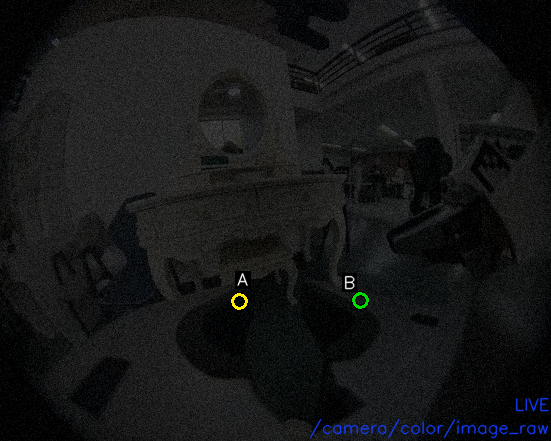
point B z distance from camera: 0.047 m
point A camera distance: 0.056 m
